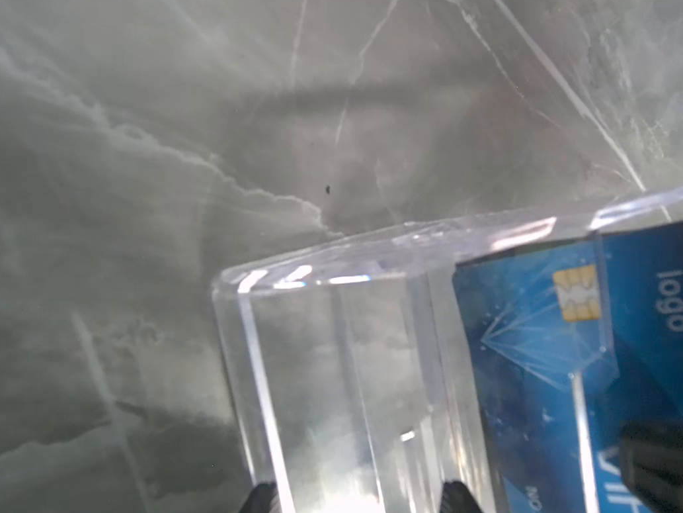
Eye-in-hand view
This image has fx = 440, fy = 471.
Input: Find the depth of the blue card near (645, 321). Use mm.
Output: 84
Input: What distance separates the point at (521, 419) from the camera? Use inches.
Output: 4.2
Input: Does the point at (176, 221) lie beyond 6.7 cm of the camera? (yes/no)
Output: yes
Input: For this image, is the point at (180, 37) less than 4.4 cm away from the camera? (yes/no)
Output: no
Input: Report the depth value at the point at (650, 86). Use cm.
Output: 22.4
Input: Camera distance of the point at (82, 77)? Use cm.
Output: 9.2
